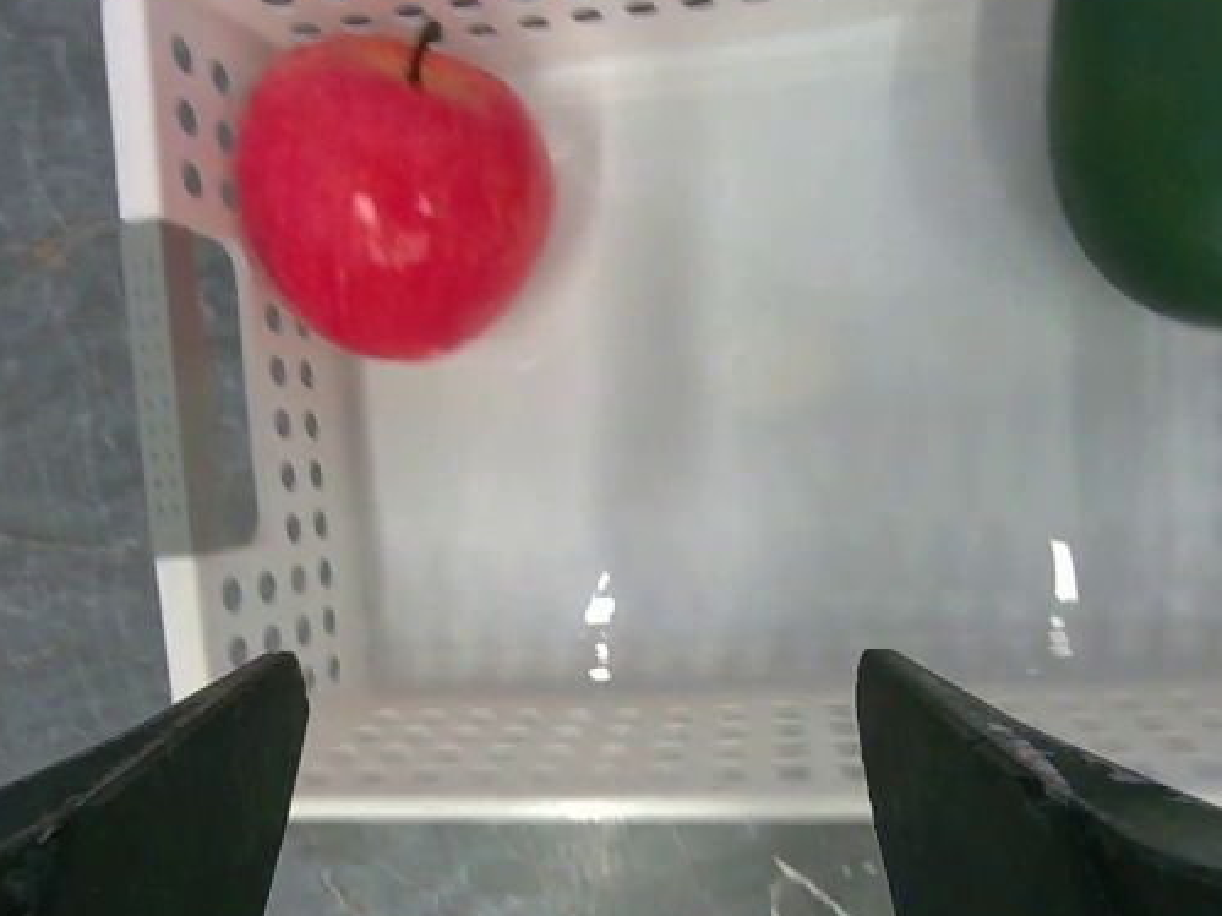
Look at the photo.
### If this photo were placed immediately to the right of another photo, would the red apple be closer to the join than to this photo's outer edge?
Yes

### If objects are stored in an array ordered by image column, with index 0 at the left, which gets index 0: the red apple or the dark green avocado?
The red apple

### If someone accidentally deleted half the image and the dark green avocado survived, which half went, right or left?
Left

